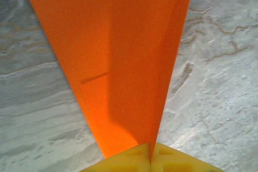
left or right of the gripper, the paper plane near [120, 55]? Left
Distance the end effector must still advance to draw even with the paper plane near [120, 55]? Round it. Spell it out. Three centimetres
